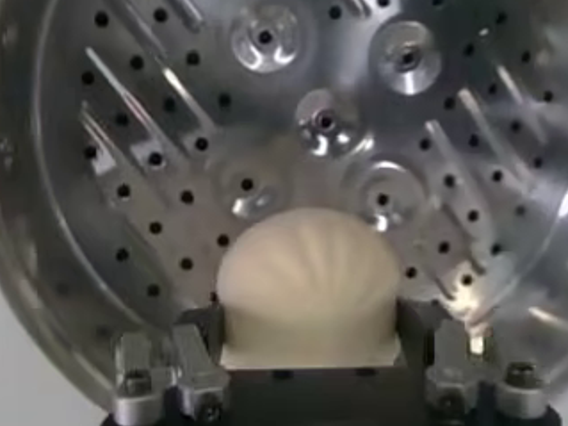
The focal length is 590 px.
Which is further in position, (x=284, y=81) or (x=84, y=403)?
(x=84, y=403)

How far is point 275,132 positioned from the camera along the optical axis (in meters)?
0.29

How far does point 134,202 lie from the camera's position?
29.8cm

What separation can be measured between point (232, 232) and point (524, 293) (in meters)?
0.16

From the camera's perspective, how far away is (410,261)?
319mm

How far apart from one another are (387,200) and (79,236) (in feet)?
0.52

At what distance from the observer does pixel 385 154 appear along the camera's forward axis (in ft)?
0.99

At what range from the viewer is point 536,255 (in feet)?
1.03

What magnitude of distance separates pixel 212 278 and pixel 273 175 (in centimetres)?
6.3

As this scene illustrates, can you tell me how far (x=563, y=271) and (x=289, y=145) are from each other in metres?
0.15

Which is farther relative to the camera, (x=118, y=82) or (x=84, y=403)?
(x=84, y=403)

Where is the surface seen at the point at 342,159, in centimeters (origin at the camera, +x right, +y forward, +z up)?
(3.0, 30.0, 2.8)

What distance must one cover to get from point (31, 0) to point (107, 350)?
0.497ft

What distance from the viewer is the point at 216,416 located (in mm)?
149

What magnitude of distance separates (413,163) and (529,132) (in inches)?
2.60

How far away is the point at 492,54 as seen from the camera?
29.7 centimetres

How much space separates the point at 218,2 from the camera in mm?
275

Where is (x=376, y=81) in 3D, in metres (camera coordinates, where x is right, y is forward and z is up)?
(0.047, 0.292, 0.066)

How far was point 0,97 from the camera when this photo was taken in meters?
0.23

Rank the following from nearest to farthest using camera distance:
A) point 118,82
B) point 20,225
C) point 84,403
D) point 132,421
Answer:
1. point 132,421
2. point 20,225
3. point 118,82
4. point 84,403

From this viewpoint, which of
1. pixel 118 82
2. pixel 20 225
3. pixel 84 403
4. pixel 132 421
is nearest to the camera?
pixel 132 421

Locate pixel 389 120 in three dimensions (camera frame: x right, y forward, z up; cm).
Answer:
(5.4, 29.8, 4.8)

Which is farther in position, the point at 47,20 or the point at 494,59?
the point at 494,59
